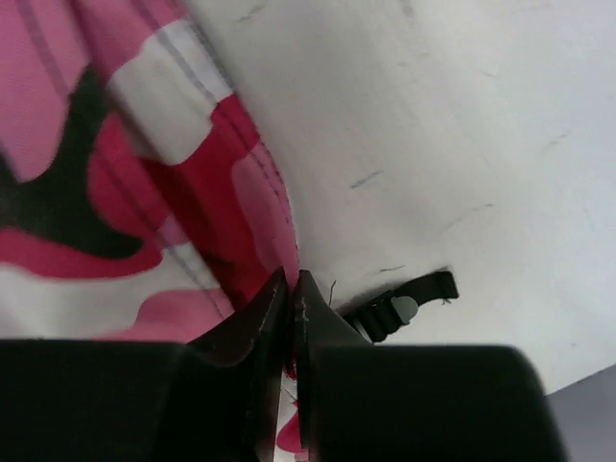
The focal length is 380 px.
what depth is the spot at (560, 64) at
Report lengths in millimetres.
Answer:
113
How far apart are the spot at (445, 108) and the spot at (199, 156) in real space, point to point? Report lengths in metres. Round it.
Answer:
0.08
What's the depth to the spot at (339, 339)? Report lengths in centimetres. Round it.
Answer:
8
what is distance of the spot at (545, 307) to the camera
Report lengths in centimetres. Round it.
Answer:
18
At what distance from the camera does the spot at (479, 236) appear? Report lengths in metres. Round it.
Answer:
0.15
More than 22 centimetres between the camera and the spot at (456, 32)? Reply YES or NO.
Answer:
NO
